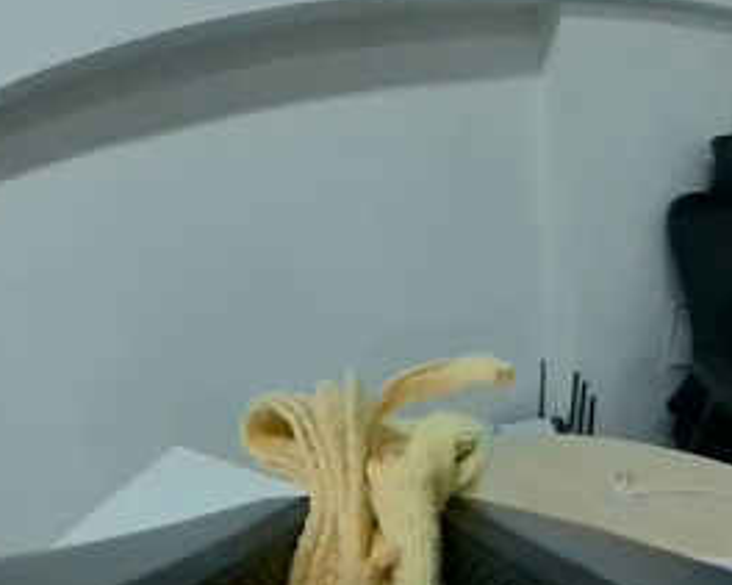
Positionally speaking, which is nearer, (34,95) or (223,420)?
(34,95)

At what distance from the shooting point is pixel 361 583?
0.087m

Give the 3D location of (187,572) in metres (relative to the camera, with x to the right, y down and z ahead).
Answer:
(-0.033, 0.051, 0.066)

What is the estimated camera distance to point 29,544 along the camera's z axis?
1.147 meters

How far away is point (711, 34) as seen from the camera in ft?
2.593

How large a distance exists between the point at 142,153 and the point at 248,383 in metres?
0.615

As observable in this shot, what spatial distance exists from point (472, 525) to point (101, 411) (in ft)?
4.082

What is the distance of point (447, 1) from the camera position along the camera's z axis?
29.76 inches

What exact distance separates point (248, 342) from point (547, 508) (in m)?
0.779

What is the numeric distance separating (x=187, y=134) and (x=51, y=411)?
0.864 metres

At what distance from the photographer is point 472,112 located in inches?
36.23

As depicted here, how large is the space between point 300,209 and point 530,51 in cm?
66.7

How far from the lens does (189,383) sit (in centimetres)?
104.3

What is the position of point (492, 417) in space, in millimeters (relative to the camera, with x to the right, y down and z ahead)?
(370, 367, 1173)

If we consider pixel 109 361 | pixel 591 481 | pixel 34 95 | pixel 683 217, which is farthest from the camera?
pixel 109 361

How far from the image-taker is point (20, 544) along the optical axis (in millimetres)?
1144

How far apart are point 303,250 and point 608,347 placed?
844mm

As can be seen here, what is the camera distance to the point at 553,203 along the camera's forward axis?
0.991 metres

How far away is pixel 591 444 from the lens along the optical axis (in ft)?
1.796

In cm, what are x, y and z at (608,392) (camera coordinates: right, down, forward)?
(69.3, 28.6, 108.0)

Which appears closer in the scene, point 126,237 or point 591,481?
point 591,481

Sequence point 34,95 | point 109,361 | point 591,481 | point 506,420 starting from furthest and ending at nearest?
point 506,420 → point 109,361 → point 34,95 → point 591,481

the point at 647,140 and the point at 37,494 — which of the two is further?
the point at 37,494
